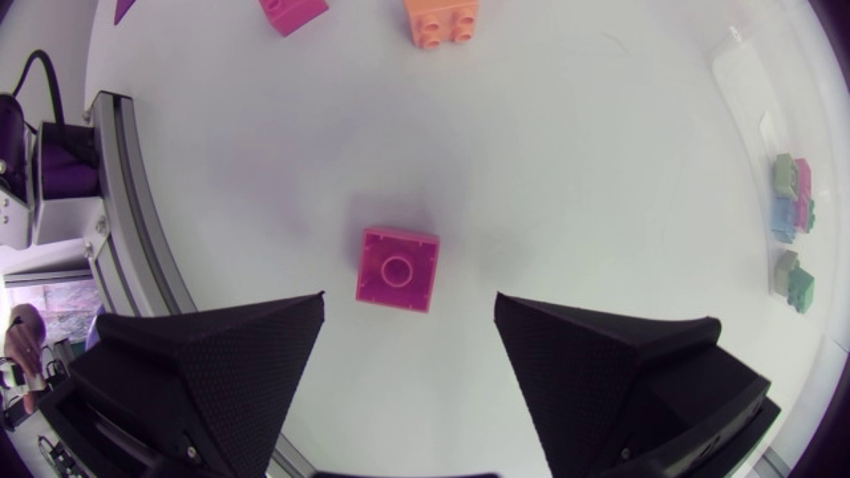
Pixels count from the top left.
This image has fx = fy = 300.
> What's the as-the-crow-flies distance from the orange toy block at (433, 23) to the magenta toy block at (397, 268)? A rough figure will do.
about 11 cm
